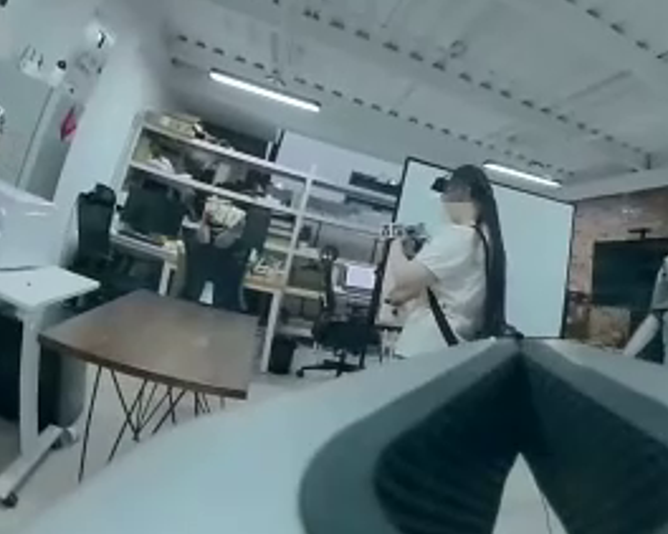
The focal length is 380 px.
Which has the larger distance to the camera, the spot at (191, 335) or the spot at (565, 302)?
The spot at (565, 302)
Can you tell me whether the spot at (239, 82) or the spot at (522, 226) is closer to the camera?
The spot at (522, 226)
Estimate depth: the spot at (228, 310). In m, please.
3.63 meters
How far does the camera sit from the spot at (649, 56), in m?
1.86 meters
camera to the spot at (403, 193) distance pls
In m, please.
2.17 meters
